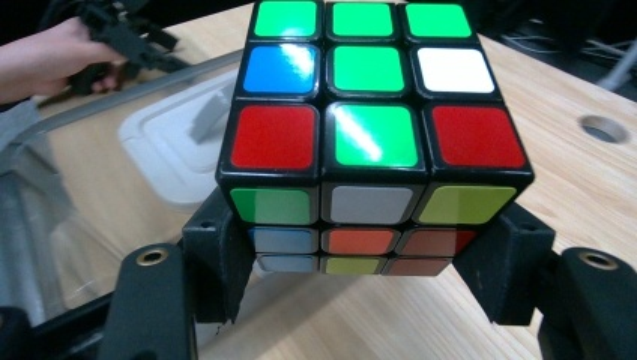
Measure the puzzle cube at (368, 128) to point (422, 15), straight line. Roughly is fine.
4 cm
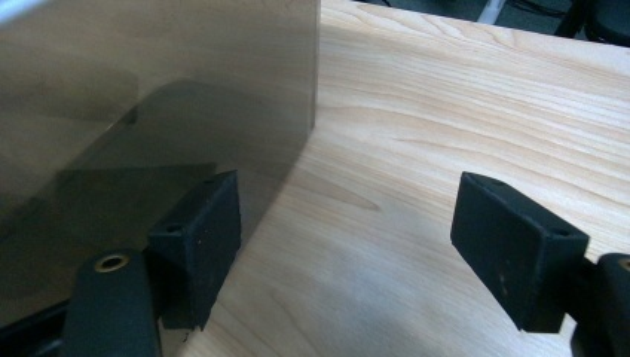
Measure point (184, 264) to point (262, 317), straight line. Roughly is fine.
7 cm
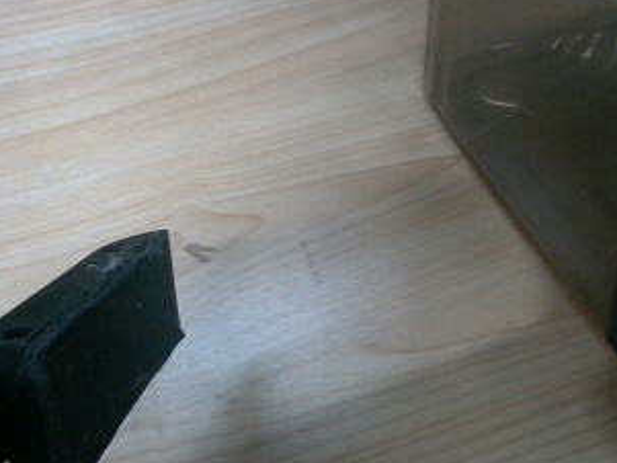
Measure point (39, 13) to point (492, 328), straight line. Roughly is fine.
23 cm
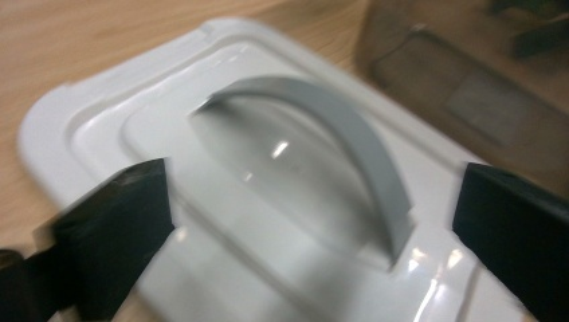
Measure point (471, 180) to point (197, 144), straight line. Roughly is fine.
13 cm
